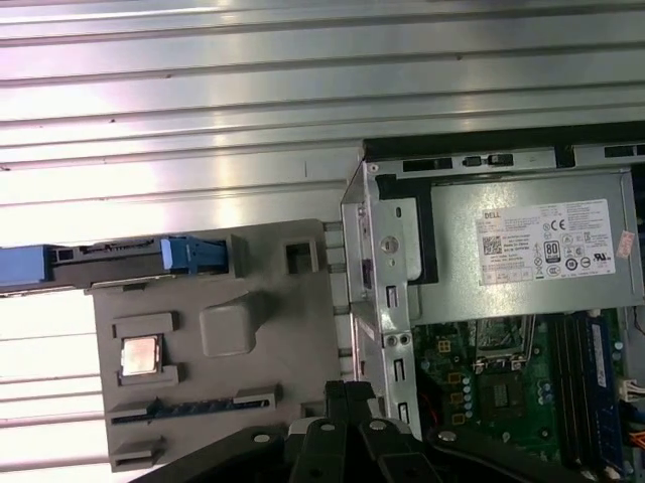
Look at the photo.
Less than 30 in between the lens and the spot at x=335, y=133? Yes
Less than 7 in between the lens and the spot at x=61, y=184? No
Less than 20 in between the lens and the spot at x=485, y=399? Yes
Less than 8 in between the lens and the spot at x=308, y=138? No
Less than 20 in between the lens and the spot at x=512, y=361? Yes
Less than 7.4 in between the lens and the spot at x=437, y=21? No
